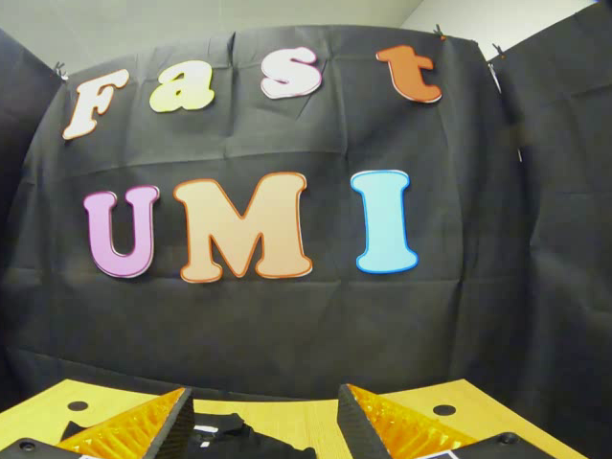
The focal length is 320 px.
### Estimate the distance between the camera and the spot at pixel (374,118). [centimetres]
Around 86.4 cm

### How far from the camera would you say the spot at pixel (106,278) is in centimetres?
Around 80.0 cm

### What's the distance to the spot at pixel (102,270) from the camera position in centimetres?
Around 80.9 cm

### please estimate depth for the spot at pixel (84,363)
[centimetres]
Around 75.5 cm

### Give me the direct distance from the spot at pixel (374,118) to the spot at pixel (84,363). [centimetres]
Around 126.0 cm

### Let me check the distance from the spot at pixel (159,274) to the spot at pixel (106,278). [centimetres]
Around 18.5 cm

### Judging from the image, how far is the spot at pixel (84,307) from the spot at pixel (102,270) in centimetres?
Around 15.4 cm

